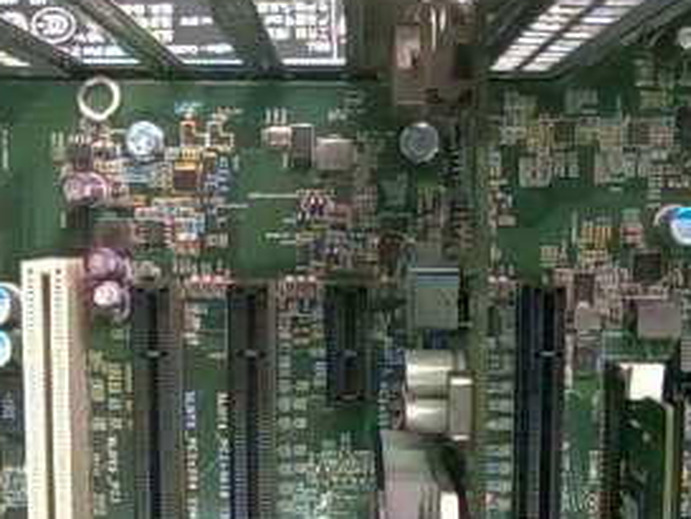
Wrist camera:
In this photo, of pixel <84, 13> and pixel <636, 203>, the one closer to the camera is pixel <84, 13>.
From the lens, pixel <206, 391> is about 215 mm away.
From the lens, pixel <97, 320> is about 213 mm away.
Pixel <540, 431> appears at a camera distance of 213 mm.
